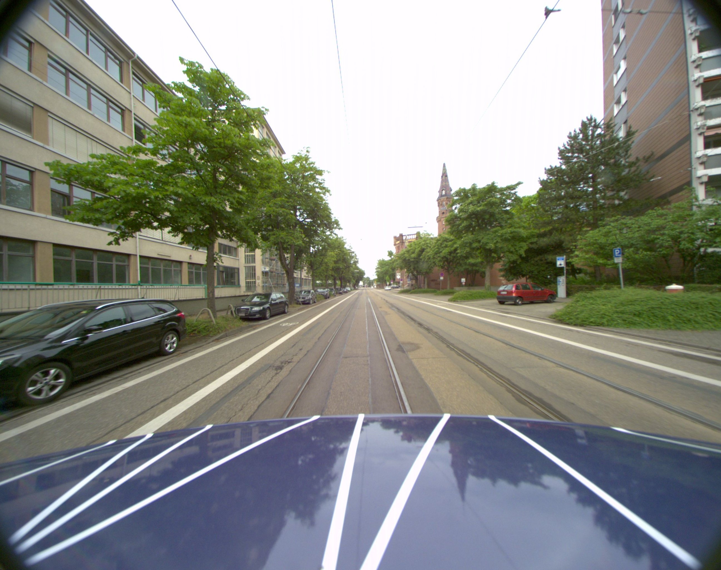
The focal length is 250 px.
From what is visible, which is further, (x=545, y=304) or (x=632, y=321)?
(x=545, y=304)

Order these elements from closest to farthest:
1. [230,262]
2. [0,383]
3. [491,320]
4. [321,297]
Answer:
[0,383] < [491,320] < [321,297] < [230,262]

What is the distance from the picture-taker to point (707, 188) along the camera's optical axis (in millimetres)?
15239

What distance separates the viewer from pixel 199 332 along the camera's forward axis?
28.5 feet

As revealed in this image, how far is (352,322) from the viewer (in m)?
11.7

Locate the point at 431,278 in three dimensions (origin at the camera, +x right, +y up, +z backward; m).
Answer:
(15.69, 2.15, -57.52)

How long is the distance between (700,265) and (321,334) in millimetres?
18994

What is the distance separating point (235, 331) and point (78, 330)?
4.59 metres

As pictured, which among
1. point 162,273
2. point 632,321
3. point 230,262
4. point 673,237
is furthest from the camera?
point 230,262

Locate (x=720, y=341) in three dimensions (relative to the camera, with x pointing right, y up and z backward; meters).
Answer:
(9.05, -1.35, -6.38)

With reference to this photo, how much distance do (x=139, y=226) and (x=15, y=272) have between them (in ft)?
46.2

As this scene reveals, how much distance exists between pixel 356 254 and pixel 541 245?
45810 millimetres

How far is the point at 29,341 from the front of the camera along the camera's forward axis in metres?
4.34

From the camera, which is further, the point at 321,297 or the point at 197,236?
the point at 321,297

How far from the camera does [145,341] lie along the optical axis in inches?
227

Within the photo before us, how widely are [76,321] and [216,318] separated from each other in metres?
5.75

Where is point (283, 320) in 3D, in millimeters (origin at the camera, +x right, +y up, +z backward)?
(-4305, -1780, -13912)

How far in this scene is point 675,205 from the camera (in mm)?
13386

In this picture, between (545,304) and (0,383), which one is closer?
(0,383)

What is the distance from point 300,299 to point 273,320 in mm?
10025

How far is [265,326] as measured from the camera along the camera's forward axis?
1181 cm

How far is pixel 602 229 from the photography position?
16.5 m

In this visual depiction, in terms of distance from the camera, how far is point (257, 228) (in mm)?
21707
